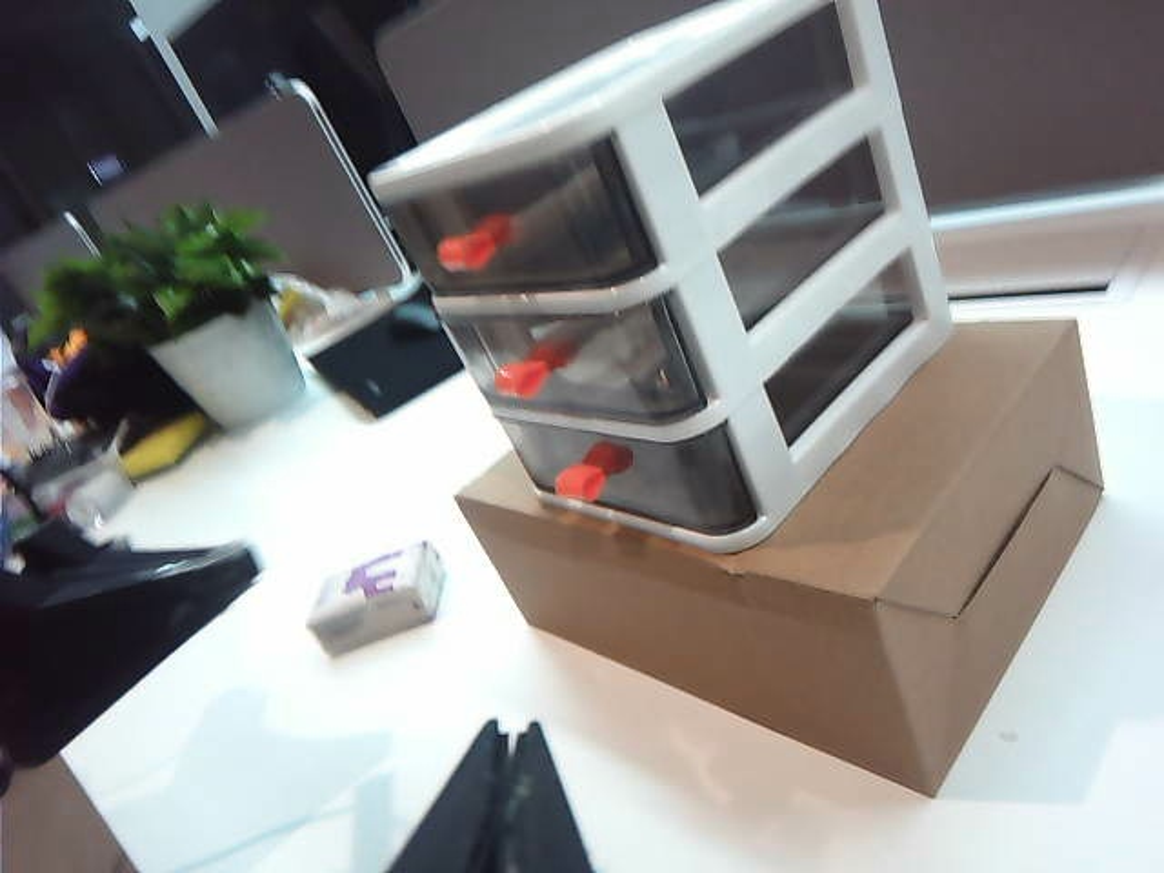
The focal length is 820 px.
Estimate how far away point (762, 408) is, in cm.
28.7
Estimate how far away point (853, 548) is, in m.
0.272
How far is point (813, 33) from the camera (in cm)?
28.6
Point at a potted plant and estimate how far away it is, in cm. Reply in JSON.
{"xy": [173, 321], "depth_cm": 92.4}
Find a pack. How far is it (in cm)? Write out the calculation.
Position in the image: (377, 597)
Opposite edges: (308, 626), (445, 572)
Size in pixels = sqrt((445 - 308)**2 + (626 - 572)**2) = 147 px
Actual size ~ 8.8 cm
Depth = focal length * actual size / size in pixels = 820 * 8.8 / 147 = 49.1 cm
